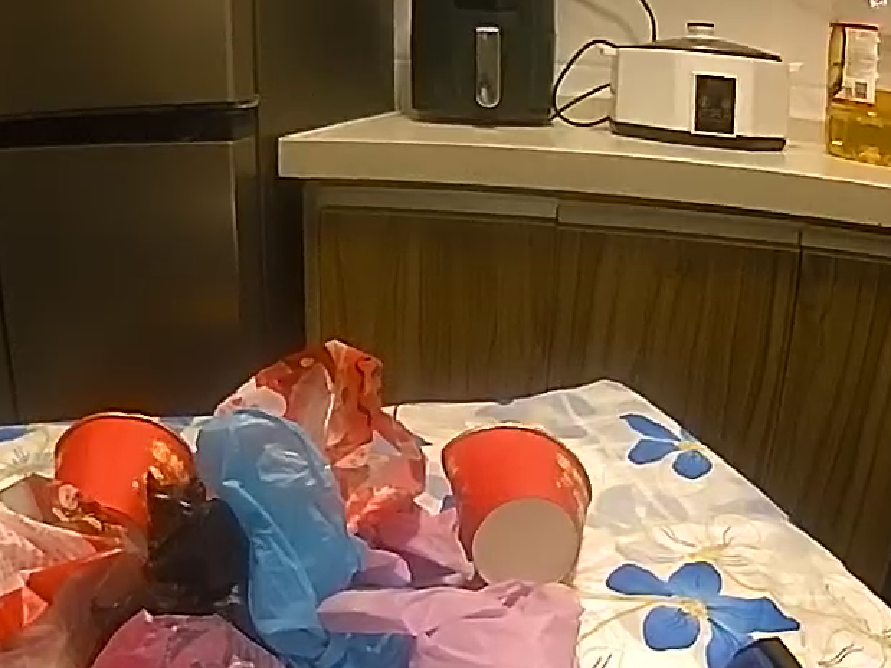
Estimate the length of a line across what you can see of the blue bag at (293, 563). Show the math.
Real size ≈ 4.9 cm
Opposite edges: (242, 586), (356, 536)
Size in the image = √((356 - 242)² + (586 - 536)²) = 124 px
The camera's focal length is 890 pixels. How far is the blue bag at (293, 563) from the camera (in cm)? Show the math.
Depth = focal length · real size / size in the image = 890 · 4.9 / 124 = 35.2 cm
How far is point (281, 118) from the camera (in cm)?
105.5
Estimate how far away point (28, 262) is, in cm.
108.4
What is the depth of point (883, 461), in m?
0.980
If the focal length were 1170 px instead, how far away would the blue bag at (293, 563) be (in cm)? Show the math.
Depth = focal length · real size / size in the image = 1170 · 4.9 / 124 = 46.2 cm
